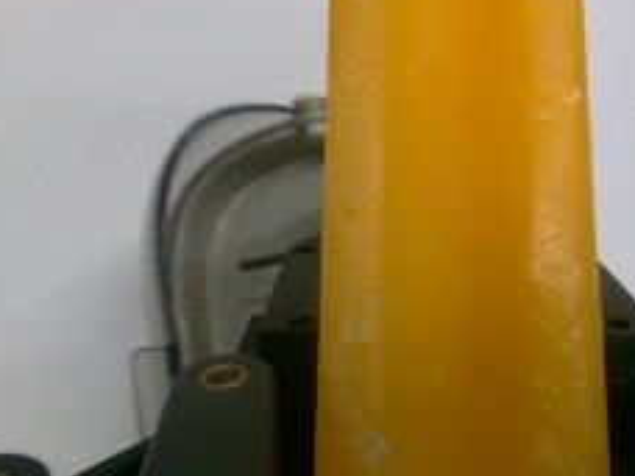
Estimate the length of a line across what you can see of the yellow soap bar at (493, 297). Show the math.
Real size ~ 3.3 cm
Edges: (324, 297), (597, 297)
Apparent size = 597 - 324 = 273 px
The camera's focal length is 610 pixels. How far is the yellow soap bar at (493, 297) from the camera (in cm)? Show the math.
Distance = focal length * real size / apparent size = 610 * 3.3 / 273 = 7.4 cm
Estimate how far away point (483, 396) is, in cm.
7.0
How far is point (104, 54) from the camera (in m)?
0.176
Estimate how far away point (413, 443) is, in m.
0.070
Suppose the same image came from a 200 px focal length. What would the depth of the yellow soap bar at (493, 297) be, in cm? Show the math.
Distance = focal length * real size / apparent size = 200 * 3.3 / 273 = 2.4 cm
